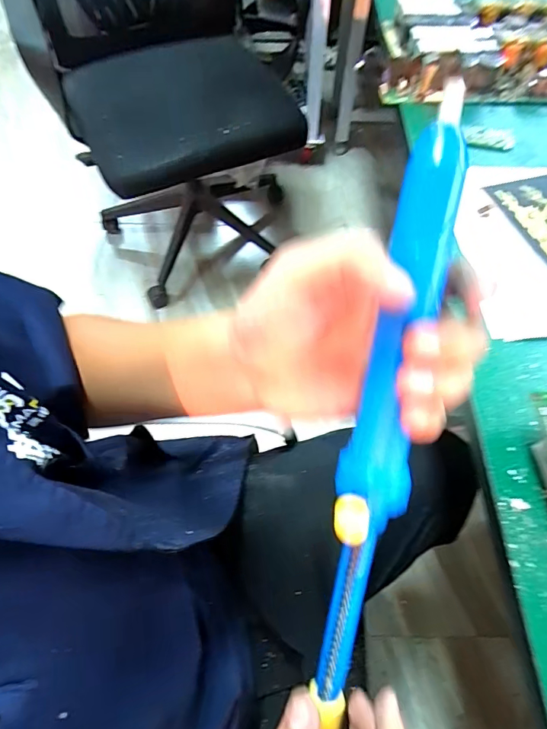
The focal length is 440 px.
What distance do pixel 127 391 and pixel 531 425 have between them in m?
0.29

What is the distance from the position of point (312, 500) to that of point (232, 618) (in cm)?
14.1

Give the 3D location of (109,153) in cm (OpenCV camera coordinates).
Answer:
(-37.0, -47.4, 100.6)

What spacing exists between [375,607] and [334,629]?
2.787 ft

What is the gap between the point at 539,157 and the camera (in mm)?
488

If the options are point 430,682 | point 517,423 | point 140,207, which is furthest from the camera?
point 140,207

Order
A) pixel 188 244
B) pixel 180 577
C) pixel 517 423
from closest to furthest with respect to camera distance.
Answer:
pixel 517 423, pixel 180 577, pixel 188 244

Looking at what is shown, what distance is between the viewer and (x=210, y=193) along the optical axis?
4.591 ft

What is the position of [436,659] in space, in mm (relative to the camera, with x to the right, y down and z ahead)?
(332, 603, 868)

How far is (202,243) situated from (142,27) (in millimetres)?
612

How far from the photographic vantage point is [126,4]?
1.10m

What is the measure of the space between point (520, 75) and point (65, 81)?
1176 mm

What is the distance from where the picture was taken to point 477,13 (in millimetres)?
575

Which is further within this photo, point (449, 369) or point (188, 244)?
point (188, 244)

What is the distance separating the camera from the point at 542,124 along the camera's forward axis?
0.53m

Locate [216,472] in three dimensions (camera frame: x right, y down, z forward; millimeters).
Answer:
(-68, 129, 517)

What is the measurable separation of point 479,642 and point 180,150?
1.22 m

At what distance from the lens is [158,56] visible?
3.854 ft

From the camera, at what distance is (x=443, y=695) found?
834mm

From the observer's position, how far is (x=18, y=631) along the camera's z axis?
7.15 inches

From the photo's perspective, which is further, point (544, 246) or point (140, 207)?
point (140, 207)

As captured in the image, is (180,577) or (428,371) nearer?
(428,371)

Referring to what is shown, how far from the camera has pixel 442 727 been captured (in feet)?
2.62
